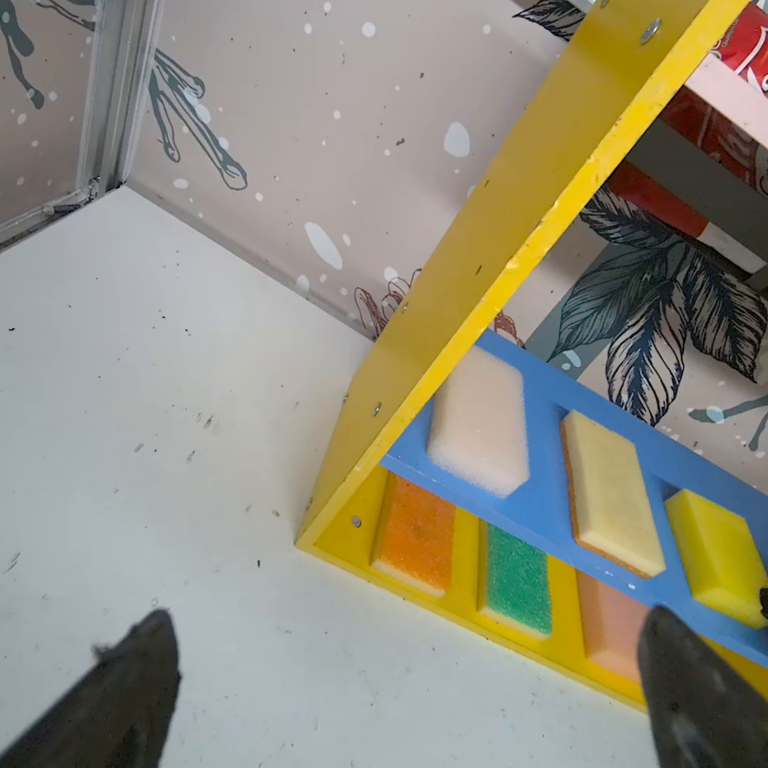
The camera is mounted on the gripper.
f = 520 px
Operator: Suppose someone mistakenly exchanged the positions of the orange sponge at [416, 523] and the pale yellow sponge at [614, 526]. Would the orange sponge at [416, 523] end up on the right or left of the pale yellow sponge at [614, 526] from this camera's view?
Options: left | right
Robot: right
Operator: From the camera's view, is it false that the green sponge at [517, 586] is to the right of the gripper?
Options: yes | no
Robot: no
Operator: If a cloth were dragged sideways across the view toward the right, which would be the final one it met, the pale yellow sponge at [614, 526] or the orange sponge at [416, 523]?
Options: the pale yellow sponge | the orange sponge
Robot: the pale yellow sponge
